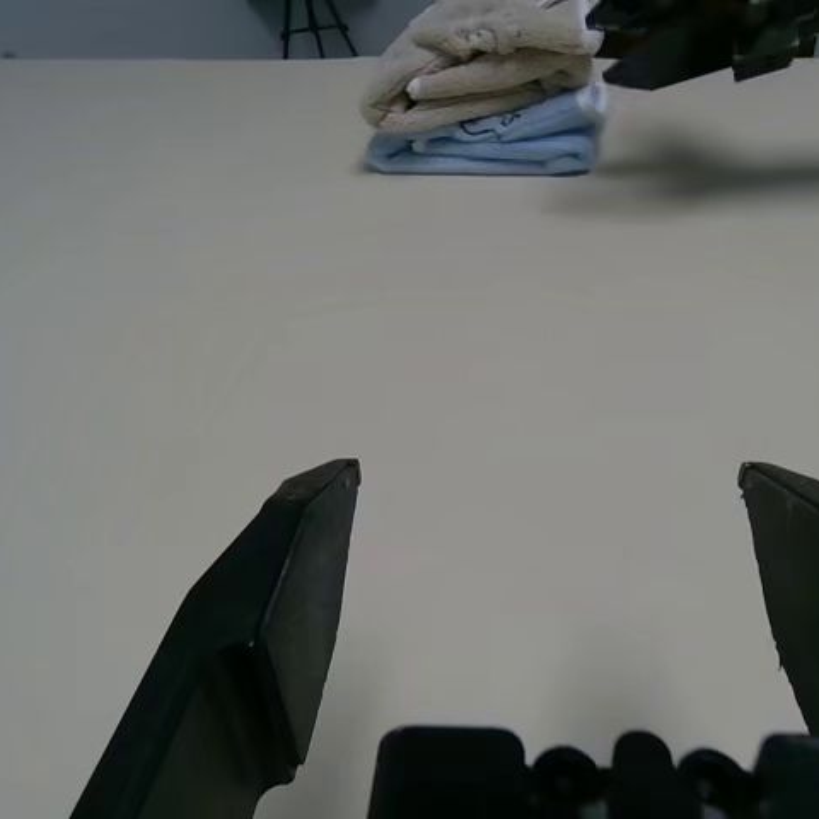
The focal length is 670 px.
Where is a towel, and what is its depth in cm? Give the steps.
Pixel: (548, 137)
Endpoints: (391, 173), (601, 125)
Size in pixels = √((601 - 391)² + (173 - 125)²) = 215 px
True size ≈ 16.1 cm
Depth = focal length × true size / size in pixels = 670 × 16.1 / 215 = 50.2 cm
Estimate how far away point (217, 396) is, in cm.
30.8
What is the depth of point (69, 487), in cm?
26.9
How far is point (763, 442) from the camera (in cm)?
25.9
